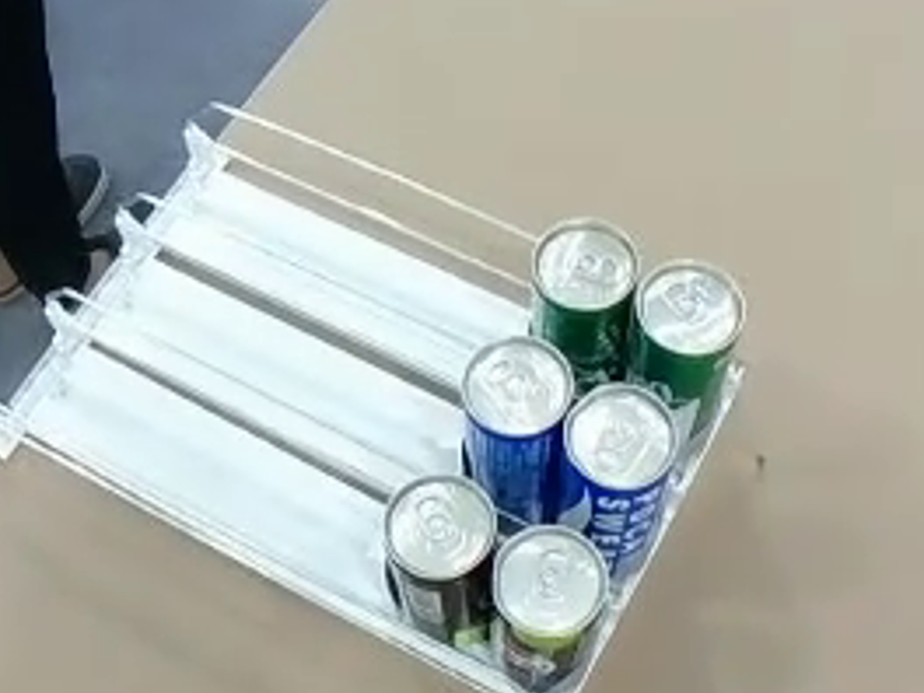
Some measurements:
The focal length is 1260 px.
Judging by eye, the green can at (x=582, y=264) is 596 mm from the camera.
The width of the blue-and-white can at (x=621, y=439) is 45 mm.
Seen from the camera, the blue-and-white can at (x=621, y=439) lies at a depth of 557 mm.
